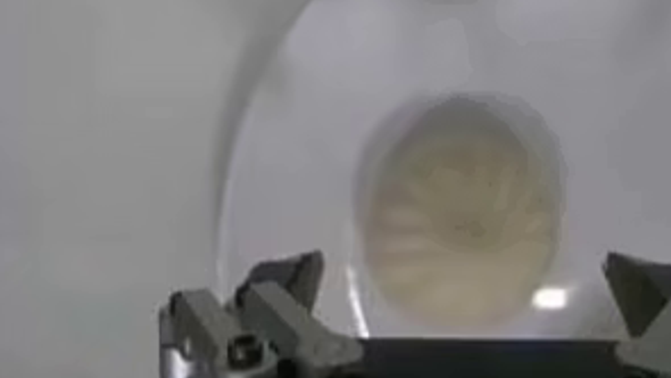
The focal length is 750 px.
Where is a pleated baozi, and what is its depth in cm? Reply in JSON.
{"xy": [458, 206], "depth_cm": 32.0}
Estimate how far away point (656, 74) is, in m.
0.327
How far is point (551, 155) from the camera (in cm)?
32.4
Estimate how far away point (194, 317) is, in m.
0.160
